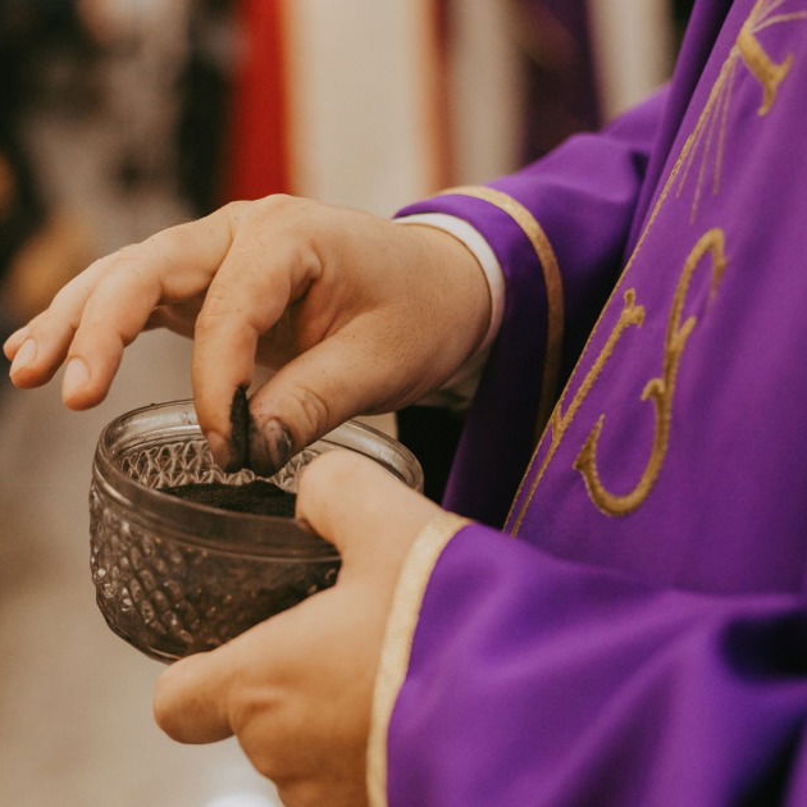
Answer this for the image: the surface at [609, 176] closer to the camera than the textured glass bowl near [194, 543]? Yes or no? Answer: No.
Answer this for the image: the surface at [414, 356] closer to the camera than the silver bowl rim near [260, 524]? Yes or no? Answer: No.
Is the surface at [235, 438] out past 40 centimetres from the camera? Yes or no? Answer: Yes.
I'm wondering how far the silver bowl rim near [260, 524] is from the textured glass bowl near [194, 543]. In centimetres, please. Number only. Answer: 2.4
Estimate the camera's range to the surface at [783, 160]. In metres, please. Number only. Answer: 0.681
